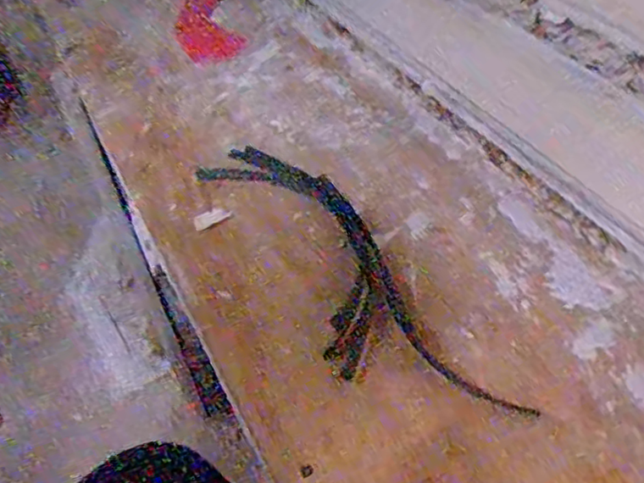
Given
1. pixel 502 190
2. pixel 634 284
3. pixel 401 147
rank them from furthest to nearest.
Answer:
pixel 401 147
pixel 502 190
pixel 634 284

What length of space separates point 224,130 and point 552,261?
0.36 m

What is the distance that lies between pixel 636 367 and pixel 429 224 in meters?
0.19

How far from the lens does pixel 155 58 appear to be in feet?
2.66

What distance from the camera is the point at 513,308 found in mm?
465

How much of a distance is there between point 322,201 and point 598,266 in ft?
0.77

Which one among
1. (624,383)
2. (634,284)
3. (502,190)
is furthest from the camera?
(502,190)

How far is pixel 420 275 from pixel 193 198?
8.79 inches

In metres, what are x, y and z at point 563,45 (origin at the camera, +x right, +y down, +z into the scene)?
(0.274, -0.222, 0.709)

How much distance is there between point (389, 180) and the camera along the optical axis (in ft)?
1.88

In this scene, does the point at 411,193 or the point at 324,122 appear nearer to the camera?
the point at 411,193

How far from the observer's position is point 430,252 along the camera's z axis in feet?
1.68

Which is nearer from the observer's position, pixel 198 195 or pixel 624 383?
pixel 624 383

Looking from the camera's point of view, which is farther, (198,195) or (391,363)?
(198,195)

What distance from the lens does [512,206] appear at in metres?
0.54

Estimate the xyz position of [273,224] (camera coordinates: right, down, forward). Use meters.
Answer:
(-0.042, -0.015, 0.545)

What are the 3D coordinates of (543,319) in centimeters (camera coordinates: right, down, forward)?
(16.2, 5.7, 45.7)

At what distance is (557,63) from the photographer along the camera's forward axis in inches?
27.56

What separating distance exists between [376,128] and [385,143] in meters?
0.03

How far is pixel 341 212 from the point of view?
1.804 ft

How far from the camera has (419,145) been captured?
603mm

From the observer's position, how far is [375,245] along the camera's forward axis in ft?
1.72

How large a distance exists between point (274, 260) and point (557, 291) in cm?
22.3
